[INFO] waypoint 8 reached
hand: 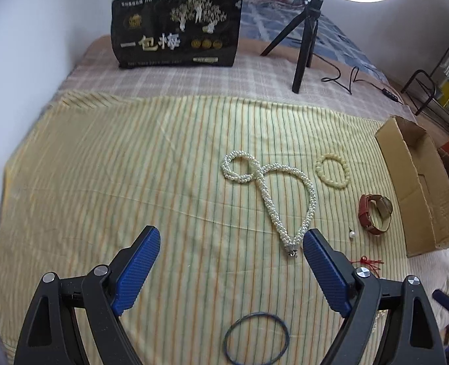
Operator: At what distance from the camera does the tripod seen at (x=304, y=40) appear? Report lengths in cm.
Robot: Somewhere near 28.6 cm.
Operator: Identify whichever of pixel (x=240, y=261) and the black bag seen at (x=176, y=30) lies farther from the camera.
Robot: The black bag seen at (x=176, y=30) is further.
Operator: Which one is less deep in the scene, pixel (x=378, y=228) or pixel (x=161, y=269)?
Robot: Should be pixel (x=161, y=269).
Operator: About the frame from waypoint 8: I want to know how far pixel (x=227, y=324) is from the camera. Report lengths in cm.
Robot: I'd say 16.6 cm.
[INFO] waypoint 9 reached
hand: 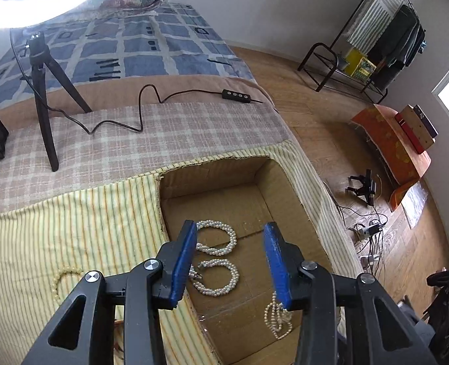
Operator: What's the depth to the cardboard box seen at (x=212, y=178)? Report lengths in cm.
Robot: Roughly 27.0 cm from the viewpoint.
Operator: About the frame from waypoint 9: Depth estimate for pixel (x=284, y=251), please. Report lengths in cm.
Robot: Approximately 8.9 cm.
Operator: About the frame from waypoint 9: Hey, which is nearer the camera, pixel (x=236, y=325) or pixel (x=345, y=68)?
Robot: Going with pixel (x=236, y=325).
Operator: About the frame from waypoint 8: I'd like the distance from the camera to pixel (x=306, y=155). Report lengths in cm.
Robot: I'd say 26.7 cm.
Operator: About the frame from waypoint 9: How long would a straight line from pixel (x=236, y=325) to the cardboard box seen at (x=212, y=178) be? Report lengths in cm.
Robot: 19.7 cm
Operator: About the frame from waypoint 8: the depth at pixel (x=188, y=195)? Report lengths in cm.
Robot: The camera is 22.0 cm from pixel (x=188, y=195).
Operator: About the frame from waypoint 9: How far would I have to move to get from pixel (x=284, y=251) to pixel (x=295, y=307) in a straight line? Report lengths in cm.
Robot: About 3.0 cm.
